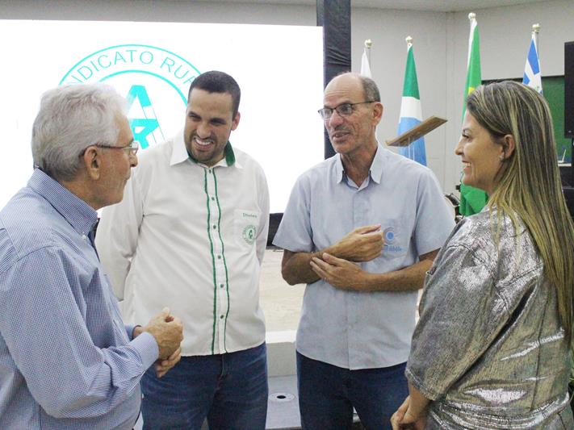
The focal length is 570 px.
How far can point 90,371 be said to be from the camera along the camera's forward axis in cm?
101

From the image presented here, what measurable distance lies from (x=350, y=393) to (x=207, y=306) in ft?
1.68

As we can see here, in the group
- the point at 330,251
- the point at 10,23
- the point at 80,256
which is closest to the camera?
the point at 80,256

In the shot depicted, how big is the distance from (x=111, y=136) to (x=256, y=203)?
78 centimetres

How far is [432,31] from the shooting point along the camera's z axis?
30.5 ft

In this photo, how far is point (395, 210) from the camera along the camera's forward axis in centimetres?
175

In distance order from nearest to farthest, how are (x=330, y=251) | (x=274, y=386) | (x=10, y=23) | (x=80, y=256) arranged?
1. (x=80, y=256)
2. (x=330, y=251)
3. (x=274, y=386)
4. (x=10, y=23)

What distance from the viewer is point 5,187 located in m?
5.63

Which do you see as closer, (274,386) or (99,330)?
(99,330)

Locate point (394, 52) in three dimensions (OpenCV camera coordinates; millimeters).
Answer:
(1704, -2589, 9053)

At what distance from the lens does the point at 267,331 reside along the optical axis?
3073 mm

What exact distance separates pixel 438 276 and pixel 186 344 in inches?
33.2

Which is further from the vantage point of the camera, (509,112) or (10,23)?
(10,23)

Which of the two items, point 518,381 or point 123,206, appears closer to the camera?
point 518,381

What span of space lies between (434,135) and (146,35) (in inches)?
215

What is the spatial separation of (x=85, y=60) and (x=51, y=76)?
43 centimetres

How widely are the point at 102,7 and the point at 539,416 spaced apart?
840cm

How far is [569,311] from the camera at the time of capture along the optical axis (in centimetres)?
112

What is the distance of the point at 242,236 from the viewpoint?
1.83 m

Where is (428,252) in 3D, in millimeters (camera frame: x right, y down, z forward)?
(432, 114, 1748)

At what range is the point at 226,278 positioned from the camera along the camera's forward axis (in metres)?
1.74

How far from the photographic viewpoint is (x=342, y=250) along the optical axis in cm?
165

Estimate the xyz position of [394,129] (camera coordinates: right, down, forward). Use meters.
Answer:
(1.71, -1.36, 9.06)
